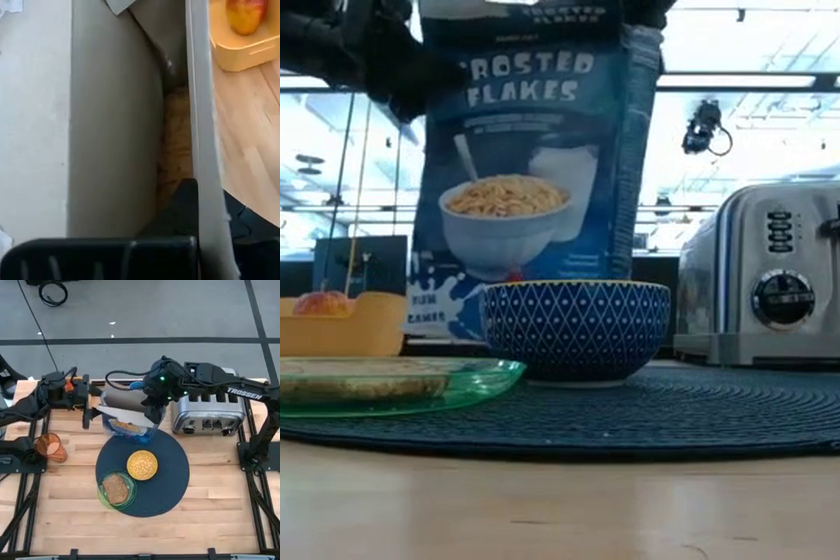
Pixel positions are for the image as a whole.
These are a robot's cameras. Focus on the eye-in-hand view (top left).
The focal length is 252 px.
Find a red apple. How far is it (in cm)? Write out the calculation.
Location: (247, 15)
Edges: (227, 17), (263, 17)
Size in the image = 263 - 227 = 36 px
Physical size ≈ 6.3 cm
Depth = focal length * physical size / size in the image = 252 * 6.3 / 36 = 44.1 cm
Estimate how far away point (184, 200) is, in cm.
8.1
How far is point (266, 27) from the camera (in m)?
0.469
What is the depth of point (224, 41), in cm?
48.2
